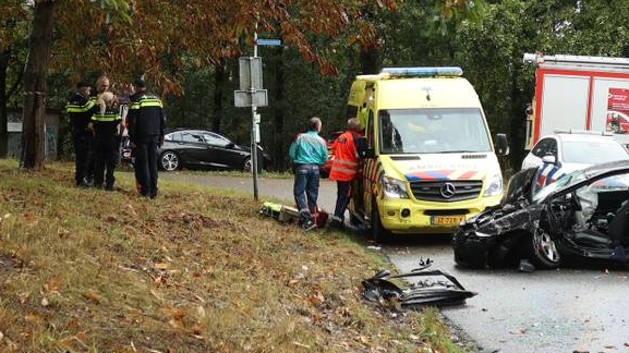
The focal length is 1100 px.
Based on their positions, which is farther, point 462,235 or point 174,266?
point 462,235

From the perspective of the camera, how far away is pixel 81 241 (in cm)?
939

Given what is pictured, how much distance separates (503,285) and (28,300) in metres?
7.62

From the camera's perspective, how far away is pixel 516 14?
113 feet

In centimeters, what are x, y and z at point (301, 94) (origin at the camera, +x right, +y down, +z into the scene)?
(-52, -334, 4460)

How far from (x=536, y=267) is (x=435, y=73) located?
5806 mm

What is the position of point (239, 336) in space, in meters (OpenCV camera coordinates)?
(-0.51, 1.08, 7.45)

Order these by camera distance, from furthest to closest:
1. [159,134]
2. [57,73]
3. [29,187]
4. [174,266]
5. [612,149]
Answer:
[57,73]
[612,149]
[159,134]
[29,187]
[174,266]

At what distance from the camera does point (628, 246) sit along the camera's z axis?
47.3ft

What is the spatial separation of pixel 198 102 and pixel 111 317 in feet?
131

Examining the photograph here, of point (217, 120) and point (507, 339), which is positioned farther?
point (217, 120)

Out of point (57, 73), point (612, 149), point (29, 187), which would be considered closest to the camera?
point (29, 187)

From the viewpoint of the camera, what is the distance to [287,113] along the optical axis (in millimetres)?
44191

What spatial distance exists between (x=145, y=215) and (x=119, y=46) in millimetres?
5015

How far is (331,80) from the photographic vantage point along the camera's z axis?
43.1 meters

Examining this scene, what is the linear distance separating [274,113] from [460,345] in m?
35.0

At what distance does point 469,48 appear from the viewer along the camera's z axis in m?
35.3

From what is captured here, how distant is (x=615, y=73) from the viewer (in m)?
27.8

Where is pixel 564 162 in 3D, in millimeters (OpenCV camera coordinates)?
(4700, -257, 20496)

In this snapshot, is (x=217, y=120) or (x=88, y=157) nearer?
(x=88, y=157)

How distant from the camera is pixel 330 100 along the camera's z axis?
146 feet

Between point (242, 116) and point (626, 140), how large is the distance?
20.6 meters

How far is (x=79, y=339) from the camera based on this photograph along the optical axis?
624cm
